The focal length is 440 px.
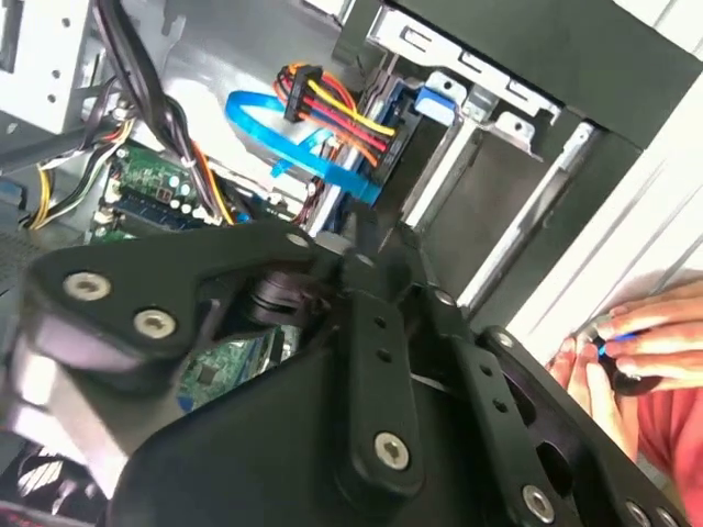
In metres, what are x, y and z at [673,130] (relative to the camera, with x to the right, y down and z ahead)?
(0.259, -0.105, 0.344)

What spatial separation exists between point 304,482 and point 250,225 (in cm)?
6.4

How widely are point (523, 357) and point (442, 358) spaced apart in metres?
0.027

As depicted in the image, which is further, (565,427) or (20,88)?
(20,88)

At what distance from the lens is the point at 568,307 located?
1.363 feet

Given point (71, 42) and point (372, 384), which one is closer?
point (372, 384)

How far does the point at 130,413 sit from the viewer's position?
64 mm

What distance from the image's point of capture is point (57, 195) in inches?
13.65

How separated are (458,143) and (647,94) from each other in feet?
0.238

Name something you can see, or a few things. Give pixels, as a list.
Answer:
- flat blue cable (298, 144)

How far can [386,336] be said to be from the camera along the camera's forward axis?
8.7cm

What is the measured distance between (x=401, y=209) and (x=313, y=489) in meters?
0.160

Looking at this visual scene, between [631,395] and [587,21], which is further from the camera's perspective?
[631,395]

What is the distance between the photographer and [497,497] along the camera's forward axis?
0.211 ft

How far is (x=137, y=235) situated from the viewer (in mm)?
351

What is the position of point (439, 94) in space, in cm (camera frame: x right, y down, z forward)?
(3.8, -6.9, 18.0)

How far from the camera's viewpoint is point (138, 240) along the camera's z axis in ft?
0.271

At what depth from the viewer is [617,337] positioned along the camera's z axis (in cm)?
39.5
